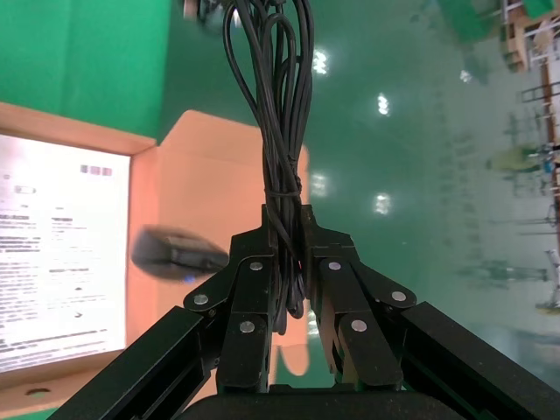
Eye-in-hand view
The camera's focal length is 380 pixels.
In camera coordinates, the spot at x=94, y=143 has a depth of 393 mm.
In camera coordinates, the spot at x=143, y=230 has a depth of 387 mm.
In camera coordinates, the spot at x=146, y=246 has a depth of 383 mm.
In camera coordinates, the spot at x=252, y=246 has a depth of 129 mm.
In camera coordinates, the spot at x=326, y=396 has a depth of 67 mm.
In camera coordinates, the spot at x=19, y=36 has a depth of 367 mm.
